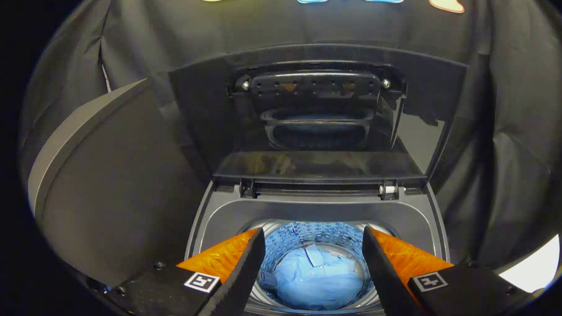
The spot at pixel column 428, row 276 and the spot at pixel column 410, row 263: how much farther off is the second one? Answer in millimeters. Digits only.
22

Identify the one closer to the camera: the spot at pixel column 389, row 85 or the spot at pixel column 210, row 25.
spot at pixel column 389, row 85

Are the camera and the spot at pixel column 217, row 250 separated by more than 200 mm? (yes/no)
No.

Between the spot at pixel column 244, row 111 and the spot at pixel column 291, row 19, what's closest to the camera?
spot at pixel column 244, row 111

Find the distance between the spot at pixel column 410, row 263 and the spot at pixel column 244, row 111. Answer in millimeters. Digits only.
247

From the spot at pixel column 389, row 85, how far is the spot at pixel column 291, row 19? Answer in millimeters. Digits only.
548

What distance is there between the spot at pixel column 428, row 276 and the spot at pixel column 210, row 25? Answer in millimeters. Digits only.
867

